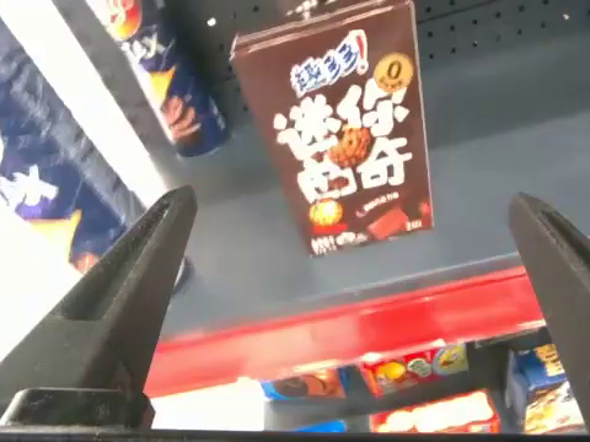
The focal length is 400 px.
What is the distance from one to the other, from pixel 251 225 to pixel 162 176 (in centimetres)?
16.2

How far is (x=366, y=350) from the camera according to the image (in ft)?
0.846

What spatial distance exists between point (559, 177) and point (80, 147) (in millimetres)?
314

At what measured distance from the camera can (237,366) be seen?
0.895 ft

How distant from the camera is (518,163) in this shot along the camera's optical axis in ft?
0.976

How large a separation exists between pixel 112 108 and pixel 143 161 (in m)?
0.076

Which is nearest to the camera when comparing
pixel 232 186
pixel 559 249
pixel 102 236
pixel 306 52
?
pixel 559 249

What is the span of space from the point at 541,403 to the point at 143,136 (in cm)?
55.6

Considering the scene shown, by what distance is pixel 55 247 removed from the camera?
0.814ft

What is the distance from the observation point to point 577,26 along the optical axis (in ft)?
1.365

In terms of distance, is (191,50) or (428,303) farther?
(191,50)

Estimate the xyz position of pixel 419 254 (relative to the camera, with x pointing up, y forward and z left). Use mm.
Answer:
(-22, 261, -83)

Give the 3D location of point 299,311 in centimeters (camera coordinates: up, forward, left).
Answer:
(-5.9, 26.3, -0.3)

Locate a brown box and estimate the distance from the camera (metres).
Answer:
(349, 135), 0.227 metres

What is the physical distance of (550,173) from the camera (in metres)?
0.280

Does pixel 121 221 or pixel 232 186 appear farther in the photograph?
pixel 232 186

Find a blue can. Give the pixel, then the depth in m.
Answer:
[178,85], 0.423 m

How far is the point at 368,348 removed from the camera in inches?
10.14

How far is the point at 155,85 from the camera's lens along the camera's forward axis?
42.1cm
